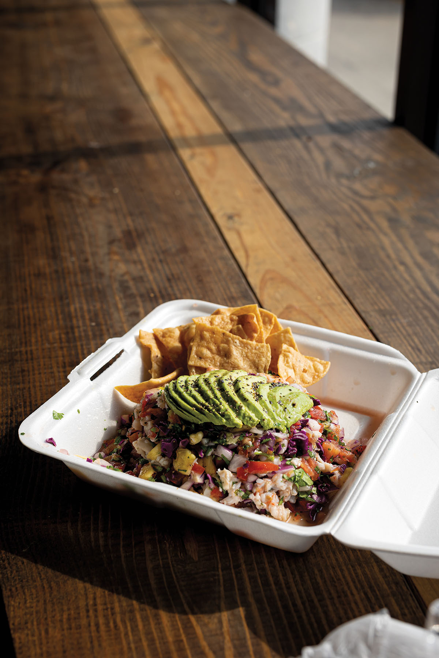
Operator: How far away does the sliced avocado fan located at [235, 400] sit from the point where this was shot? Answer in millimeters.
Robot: 689 millimeters
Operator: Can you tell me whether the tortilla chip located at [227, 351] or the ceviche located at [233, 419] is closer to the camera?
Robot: the ceviche
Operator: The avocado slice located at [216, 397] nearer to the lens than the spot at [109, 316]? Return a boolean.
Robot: true
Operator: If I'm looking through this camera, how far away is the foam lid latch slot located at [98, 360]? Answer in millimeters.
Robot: 785 millimeters
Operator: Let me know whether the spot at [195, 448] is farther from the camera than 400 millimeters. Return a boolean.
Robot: true
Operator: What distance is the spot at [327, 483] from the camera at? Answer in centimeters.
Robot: 71.3 centimeters
